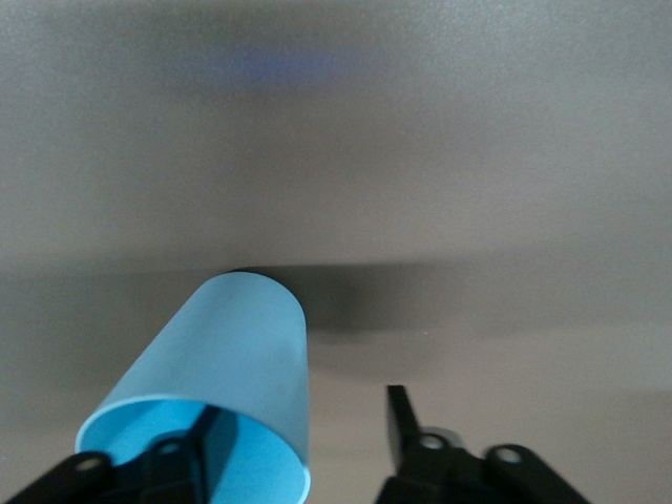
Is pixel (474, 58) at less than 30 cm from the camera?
Yes.
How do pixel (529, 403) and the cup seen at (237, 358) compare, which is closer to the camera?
The cup seen at (237, 358).
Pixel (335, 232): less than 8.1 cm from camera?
No.
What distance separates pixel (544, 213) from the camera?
Around 17.3 cm.
